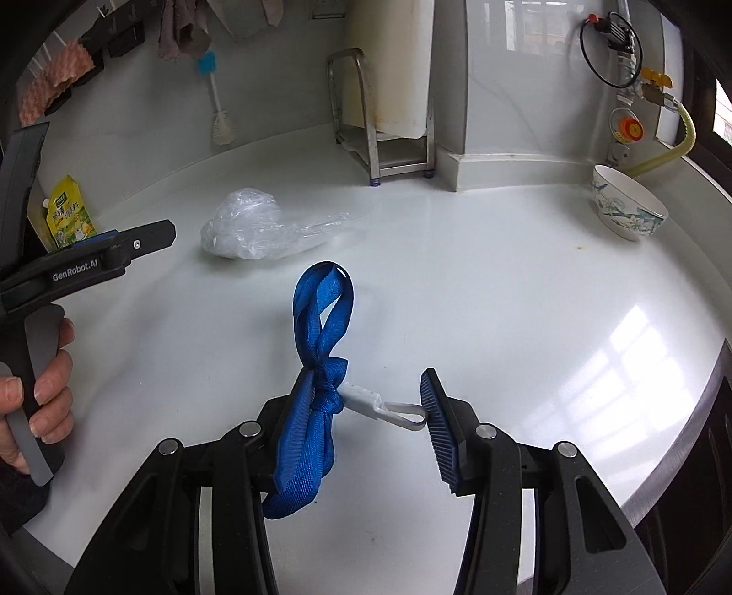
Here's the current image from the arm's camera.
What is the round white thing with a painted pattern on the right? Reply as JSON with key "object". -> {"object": "bowl"}
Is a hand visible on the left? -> Yes, holding a black device.
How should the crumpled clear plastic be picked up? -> Pinch a loose fold gently and lift slowly so the thin plastic doesn't tear.
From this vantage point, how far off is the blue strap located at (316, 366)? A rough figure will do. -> The camera is 11 cm from the blue strap located at (316, 366).
